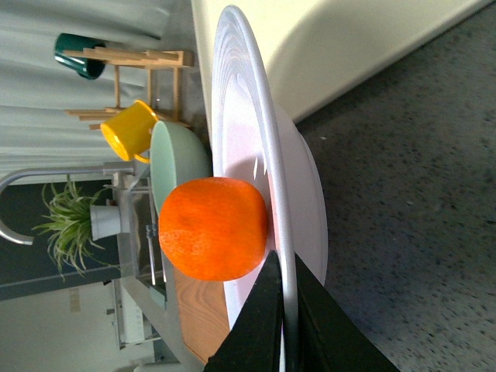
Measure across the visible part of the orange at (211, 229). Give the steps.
Actual span ≈ 5.4 cm
Opposite edges: (159, 229), (266, 229)
Span in the image = 266 - 159 = 107 px
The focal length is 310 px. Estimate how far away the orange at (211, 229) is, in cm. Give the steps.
Distance from the camera = focal length * actual span / span in the image = 310 * 5.4 / 107 = 15.6 cm
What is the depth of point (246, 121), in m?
0.208
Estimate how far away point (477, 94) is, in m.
0.125
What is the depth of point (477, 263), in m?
0.129
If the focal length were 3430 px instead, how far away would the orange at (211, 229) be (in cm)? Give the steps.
Distance from the camera = focal length * actual span / span in the image = 3430 * 5.4 / 107 = 173.1 cm
